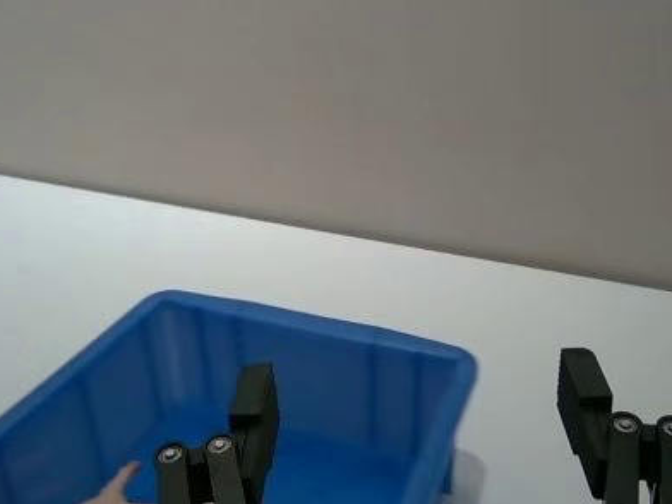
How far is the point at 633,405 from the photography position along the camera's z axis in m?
0.386

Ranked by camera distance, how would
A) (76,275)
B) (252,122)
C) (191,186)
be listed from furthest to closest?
(191,186) > (252,122) > (76,275)

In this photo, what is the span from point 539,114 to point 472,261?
12.9cm

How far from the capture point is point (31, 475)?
11.94 inches

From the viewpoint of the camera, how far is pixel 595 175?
1.573ft

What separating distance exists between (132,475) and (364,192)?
313 mm

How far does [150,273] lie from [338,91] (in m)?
0.204

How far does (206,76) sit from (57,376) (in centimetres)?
32.8

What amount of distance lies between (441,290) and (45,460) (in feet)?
0.943

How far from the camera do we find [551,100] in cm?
46.7

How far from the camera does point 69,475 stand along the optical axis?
0.323 metres

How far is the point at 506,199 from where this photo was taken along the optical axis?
51.8 cm

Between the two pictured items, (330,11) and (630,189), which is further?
(330,11)

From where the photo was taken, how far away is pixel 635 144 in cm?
45.7

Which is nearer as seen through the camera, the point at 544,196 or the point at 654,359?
the point at 654,359

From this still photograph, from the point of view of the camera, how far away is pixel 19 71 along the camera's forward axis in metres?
0.649

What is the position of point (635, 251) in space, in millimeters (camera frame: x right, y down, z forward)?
(226, 0, 493)

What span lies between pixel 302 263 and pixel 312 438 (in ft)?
0.636

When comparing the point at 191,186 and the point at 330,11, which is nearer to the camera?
the point at 330,11

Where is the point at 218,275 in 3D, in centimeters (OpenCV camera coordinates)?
(-8.9, 1.7, 53.1)

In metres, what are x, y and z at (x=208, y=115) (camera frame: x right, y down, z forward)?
(-0.110, -0.119, 0.593)

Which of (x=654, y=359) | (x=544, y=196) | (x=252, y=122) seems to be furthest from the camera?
(x=252, y=122)

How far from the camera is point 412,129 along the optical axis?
1.713ft
